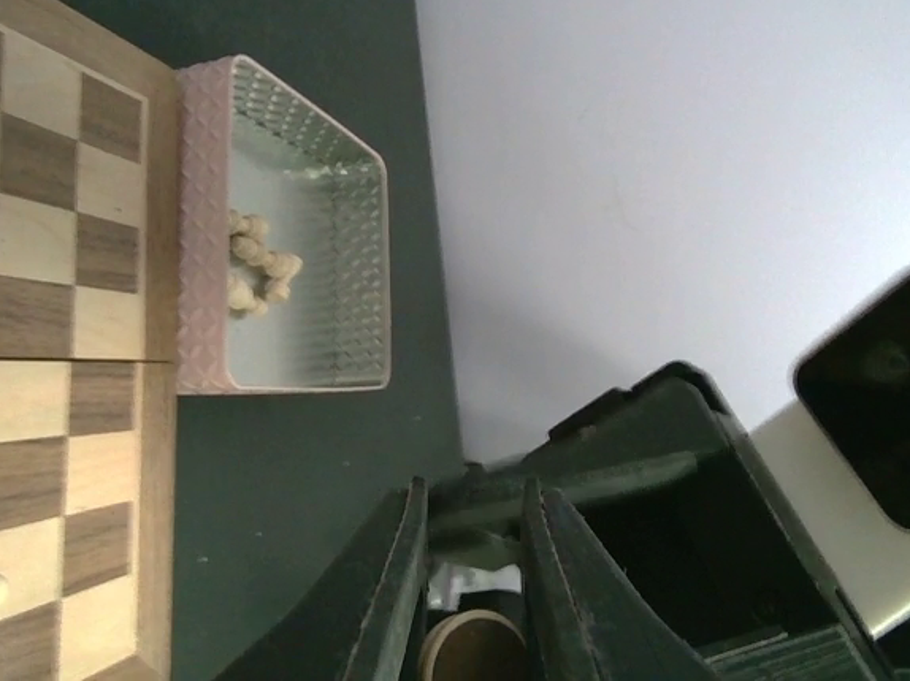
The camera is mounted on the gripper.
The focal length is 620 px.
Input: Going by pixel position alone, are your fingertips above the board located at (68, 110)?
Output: No.
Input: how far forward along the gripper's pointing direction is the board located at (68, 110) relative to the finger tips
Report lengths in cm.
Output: Approximately 17.9 cm.
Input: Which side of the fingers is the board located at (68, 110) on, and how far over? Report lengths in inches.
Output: Just about 6.4 in left.
